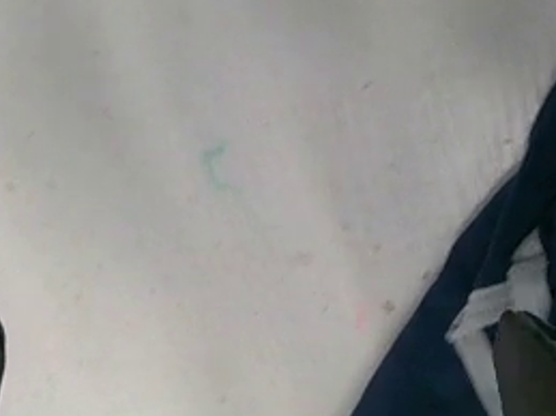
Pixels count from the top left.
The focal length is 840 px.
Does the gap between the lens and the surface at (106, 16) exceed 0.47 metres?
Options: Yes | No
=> No
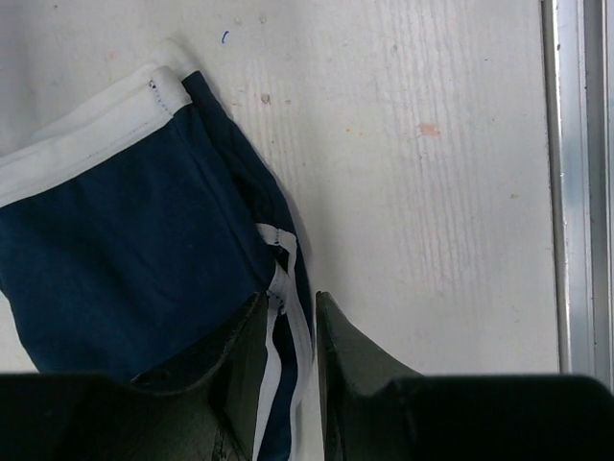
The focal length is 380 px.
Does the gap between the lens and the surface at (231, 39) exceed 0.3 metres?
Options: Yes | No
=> No
